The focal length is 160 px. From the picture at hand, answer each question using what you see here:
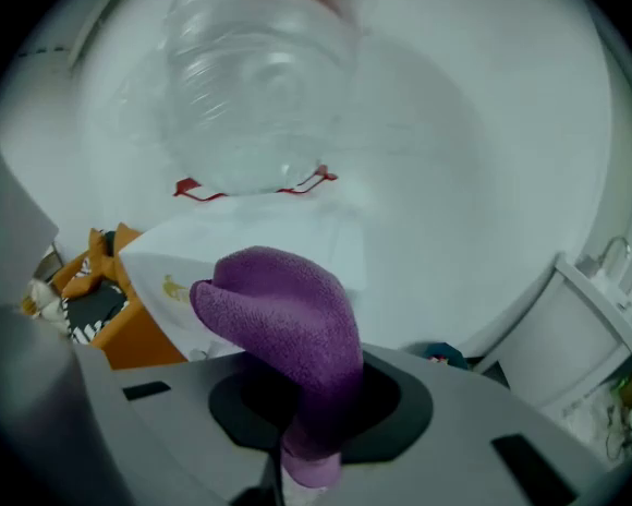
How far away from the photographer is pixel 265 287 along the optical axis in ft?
0.249

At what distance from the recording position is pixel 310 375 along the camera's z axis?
0.207ft

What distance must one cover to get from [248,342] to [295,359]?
22mm

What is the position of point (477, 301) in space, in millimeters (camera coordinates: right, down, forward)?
(653, 192, 474)

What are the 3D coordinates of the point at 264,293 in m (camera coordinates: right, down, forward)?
(-0.025, 0.019, 0.075)

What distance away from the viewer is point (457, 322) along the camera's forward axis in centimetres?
53.3

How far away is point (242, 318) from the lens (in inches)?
2.56

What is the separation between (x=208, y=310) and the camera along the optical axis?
0.211 feet

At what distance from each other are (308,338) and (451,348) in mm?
922

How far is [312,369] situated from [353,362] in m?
0.022

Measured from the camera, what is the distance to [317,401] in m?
0.063

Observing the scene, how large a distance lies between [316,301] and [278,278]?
2.1cm

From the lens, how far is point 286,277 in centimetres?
7.6

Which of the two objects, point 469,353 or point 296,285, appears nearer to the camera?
point 296,285

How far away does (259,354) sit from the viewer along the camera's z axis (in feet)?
0.213

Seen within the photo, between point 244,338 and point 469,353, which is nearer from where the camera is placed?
point 244,338

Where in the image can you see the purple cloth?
[284,322]
